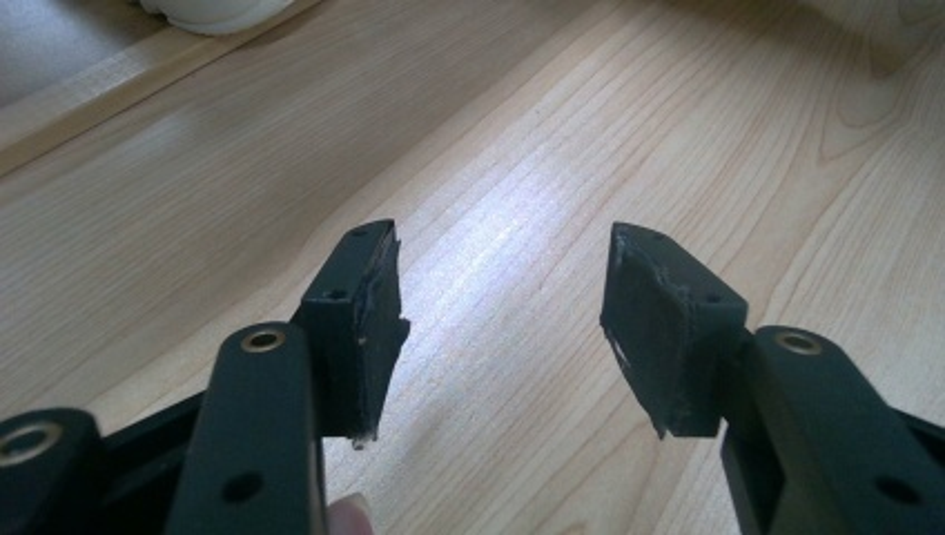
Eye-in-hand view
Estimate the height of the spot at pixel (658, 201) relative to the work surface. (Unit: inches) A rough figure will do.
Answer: ~0 inches.
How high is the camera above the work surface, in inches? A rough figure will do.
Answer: ~6 inches.
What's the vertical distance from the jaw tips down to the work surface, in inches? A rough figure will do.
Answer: ~2 inches.
